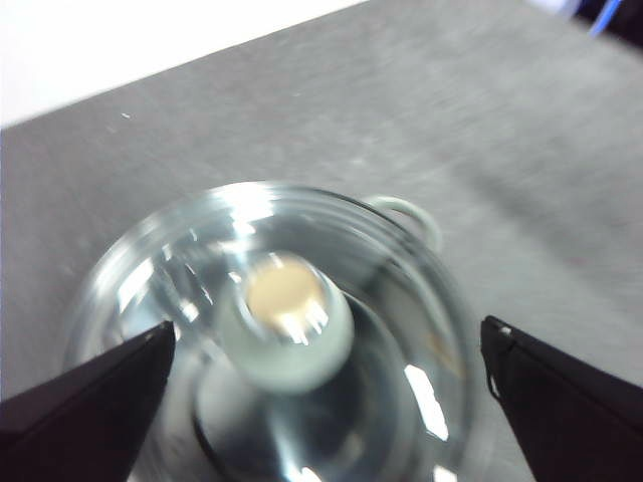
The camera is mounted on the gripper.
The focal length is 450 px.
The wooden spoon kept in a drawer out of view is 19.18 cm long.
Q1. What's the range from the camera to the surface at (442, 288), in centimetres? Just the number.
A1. 31.6

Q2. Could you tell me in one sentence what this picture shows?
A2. A pot with a glass lid and a pale green knob sits on a dark grey surface, with two black gripper fingers reaching in from the lower corners.

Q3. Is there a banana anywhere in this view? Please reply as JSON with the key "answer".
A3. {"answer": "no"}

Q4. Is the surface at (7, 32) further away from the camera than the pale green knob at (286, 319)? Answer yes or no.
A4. Yes.

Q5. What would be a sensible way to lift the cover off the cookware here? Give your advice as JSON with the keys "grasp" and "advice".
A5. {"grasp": "the knob in the middle of the lid", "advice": "Close the fingers on both sides of the knob, lift straight up slowly, and avoid knocking the glass."}

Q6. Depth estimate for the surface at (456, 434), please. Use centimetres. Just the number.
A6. 25.8

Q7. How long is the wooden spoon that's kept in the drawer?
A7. 19.18 cm

